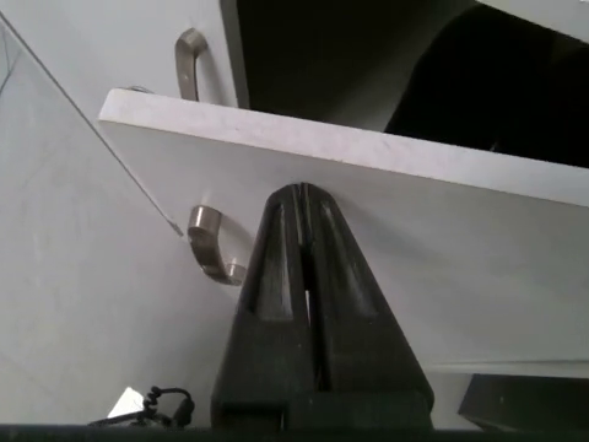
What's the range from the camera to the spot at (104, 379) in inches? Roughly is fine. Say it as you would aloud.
Thirty-five inches

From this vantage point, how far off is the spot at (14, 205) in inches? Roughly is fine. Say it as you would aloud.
Forty inches

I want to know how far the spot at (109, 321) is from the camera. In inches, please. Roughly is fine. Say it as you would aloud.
Thirty-seven inches

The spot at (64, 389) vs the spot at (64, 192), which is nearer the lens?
The spot at (64, 389)

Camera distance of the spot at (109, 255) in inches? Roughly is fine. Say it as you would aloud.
Thirty-nine inches

